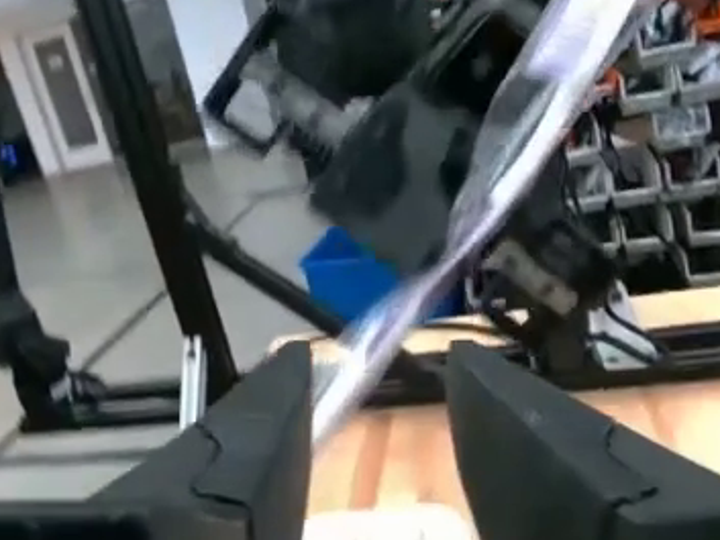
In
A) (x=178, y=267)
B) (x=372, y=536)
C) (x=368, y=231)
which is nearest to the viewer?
(x=368, y=231)

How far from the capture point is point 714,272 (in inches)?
88.03

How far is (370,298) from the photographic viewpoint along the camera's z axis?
2.322 m

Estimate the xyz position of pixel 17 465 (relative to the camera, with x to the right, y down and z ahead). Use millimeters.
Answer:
(-1180, 673, 2190)

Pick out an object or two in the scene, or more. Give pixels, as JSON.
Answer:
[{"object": "toothbrush", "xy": [362, 333]}]

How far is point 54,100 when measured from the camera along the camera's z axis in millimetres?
4899

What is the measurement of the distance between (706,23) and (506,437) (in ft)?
7.662

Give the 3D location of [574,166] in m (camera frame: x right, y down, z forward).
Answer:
(0.701, -0.345, 2.221)

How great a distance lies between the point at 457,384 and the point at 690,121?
224.8 centimetres

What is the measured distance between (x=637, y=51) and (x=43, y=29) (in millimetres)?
4388

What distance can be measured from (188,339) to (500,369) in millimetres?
636

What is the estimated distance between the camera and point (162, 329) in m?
3.123

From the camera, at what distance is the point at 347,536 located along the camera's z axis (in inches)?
17.47

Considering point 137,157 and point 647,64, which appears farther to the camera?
point 647,64

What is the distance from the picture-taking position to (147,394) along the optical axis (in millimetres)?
791

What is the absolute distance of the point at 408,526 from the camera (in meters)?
0.438

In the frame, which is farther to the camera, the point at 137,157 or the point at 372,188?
the point at 137,157

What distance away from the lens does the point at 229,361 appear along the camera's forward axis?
0.721 metres
